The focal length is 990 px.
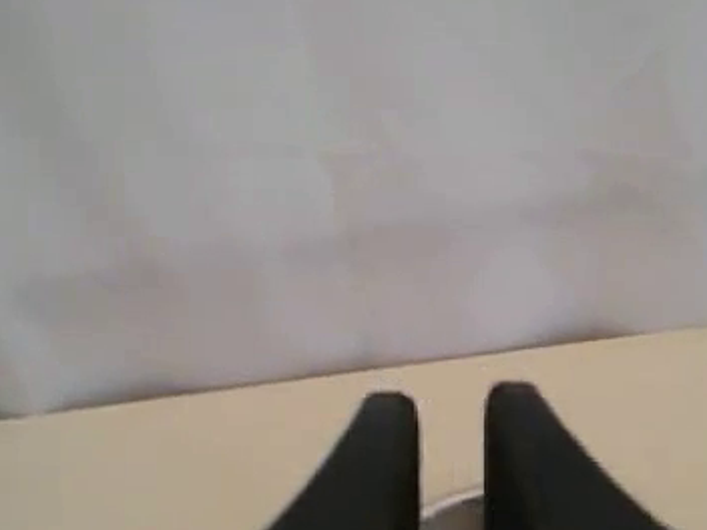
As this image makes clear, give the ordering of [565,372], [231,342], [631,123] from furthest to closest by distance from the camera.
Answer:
[231,342] > [565,372] > [631,123]

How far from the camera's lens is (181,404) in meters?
0.739

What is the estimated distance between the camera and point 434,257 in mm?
648

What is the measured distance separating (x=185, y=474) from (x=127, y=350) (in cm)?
10.9

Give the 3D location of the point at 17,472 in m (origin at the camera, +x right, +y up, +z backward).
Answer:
(-0.236, -0.146, -0.723)

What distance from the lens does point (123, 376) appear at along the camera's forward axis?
750mm

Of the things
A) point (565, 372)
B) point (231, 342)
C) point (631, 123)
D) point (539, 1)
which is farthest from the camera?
point (231, 342)

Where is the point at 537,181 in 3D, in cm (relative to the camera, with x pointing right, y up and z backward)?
(11.3, 5.1, -60.0)

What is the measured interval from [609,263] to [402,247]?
0.135m

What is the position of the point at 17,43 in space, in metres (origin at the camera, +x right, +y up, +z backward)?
(-0.191, 0.127, -0.576)

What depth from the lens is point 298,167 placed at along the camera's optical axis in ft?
2.005

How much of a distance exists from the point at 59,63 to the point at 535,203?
0.295 metres

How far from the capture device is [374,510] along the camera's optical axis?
87 mm

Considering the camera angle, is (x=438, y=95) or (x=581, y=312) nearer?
(x=438, y=95)

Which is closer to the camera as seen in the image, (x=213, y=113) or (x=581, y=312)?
(x=213, y=113)

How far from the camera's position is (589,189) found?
0.600 metres

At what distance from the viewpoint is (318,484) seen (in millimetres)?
93

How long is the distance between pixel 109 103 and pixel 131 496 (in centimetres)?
26.1

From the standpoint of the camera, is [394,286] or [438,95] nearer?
[438,95]

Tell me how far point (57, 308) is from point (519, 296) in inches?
12.68

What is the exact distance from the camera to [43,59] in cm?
58.1

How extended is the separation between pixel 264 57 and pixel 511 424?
485mm

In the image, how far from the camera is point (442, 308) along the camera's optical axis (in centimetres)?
67.6
